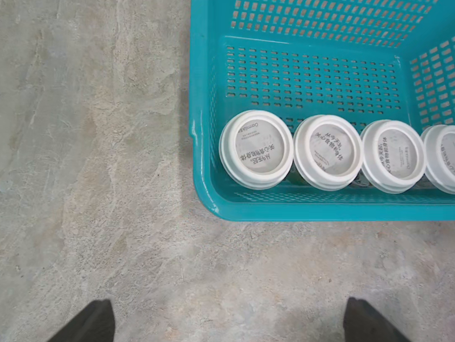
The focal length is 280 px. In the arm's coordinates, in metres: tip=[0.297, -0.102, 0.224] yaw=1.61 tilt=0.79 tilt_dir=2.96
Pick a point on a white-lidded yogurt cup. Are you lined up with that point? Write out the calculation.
White-lidded yogurt cup: pixel (257, 150)
Spot straight below the gripper: (188, 261)
Offset right in the image: about 0.055 m
Offset up in the image: about 0.095 m
Image right, in the arm's axes = (cos(yaw), sin(yaw)) = (cos(1.61), sin(1.61)) = (-0.039, 0.999)
Image up, in the arm's axes = (-sin(yaw), cos(yaw)) = (-0.999, -0.039)
Move = offset right * image right + offset up * image up = 0.055 * (-0.039, 0.999) + 0.095 * (-0.999, -0.039) = (-0.097, 0.051) m
Goal = tip + move = (0.297, -0.102) + (-0.097, 0.051) = (0.200, -0.051) m
Distance to move = sqrt((-0.097)^2 + 0.051^2) = 0.110 m
Lined up (within 0.02 m)? 0.110 >= 0.02, so no
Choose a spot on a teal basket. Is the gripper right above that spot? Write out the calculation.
Teal basket: pixel (321, 32)
Spot straight below the gripper: (188, 261)
Offset right in the image: about 0.162 m
Offset up in the image: about 0.264 m
Image right, in the arm's axes = (cos(yaw), sin(yaw)) = (cos(1.61), sin(1.61)) = (-0.039, 0.999)
Image up, in the arm's axes = (-sin(yaw), cos(yaw)) = (-0.999, -0.039)
Move = offset right * image right + offset up * image up = 0.162 * (-0.039, 0.999) + 0.264 * (-0.999, -0.039) = (-0.270, 0.152) m
Goal = tip + move = (0.297, -0.102) + (-0.270, 0.152) = (0.027, 0.050) m
Distance to move = sqrt((-0.270)^2 + 0.152^2) = 0.310 m
Lined up (within 0.02 m)? 0.310 >= 0.02, so no
